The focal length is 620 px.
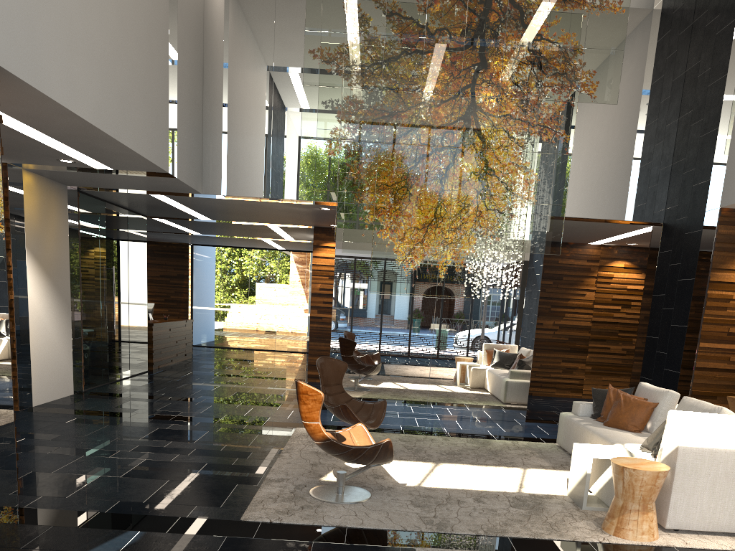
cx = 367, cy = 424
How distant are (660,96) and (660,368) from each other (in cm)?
348

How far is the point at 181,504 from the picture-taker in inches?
178

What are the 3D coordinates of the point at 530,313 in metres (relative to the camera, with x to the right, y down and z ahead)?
(2.23, -1.51, 8.46)

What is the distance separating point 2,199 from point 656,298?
758cm

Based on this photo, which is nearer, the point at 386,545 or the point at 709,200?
the point at 386,545

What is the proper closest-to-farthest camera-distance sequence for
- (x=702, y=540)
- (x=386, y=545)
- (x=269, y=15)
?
(x=386, y=545), (x=702, y=540), (x=269, y=15)

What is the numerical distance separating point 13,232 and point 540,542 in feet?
21.9

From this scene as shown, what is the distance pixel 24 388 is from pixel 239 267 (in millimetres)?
10546

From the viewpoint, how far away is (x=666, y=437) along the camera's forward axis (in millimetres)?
4596

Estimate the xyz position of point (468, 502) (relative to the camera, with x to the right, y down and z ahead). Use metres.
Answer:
(0.81, 0.63, 4.95)

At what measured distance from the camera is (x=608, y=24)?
273 inches

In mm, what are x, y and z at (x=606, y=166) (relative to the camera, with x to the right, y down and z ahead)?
(3121, -3367, 8094)

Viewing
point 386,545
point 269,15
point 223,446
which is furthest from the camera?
point 269,15

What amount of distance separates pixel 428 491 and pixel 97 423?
4036 mm

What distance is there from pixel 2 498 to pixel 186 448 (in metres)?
2.16

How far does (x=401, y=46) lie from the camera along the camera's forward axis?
700cm

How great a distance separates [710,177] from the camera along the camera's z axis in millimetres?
7115

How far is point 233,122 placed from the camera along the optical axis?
8030 mm

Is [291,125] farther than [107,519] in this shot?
Yes

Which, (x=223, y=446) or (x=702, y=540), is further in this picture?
(x=223, y=446)

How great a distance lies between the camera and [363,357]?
8606 millimetres

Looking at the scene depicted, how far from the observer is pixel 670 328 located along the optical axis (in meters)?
7.85

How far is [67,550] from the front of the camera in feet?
11.9
